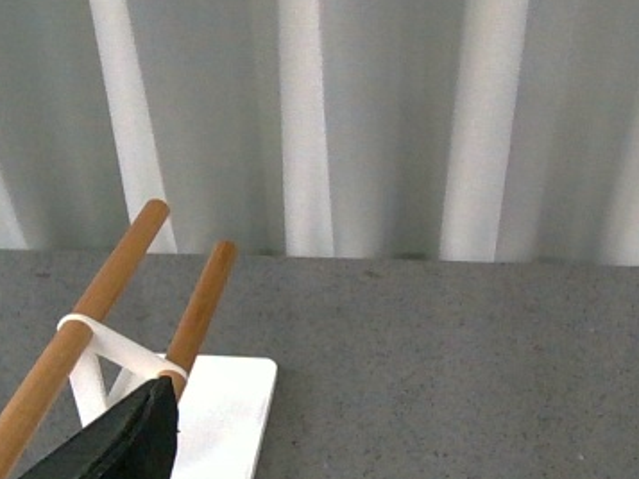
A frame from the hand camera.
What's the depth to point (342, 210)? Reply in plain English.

The camera is 64.1 cm from point (342, 210).

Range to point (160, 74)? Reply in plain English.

It's about 58.5 cm away.

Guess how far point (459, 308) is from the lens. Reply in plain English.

I'd estimate 59.9 cm.

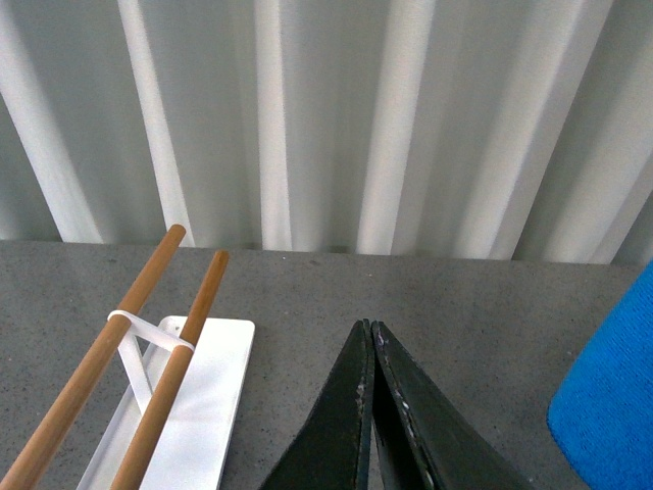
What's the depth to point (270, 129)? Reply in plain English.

The camera is 50.9 cm from point (270, 129).

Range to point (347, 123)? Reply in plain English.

It's about 53.1 cm away.

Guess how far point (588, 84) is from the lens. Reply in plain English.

I'd estimate 49.6 cm.

